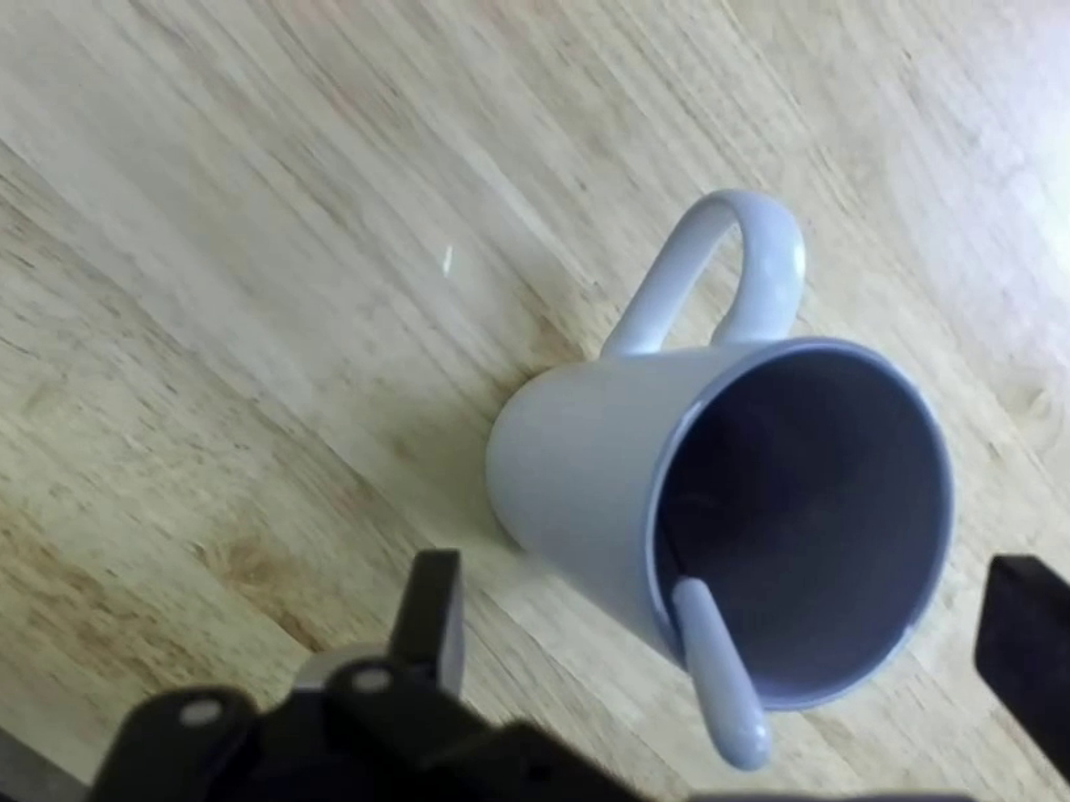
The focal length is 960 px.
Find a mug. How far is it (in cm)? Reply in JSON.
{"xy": [718, 477], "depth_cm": 30.9}
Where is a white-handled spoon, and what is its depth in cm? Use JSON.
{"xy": [735, 723], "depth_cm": 17.2}
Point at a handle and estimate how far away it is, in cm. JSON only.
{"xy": [759, 316], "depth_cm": 22.4}
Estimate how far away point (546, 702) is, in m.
0.34
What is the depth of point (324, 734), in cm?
11.1
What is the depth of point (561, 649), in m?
0.34
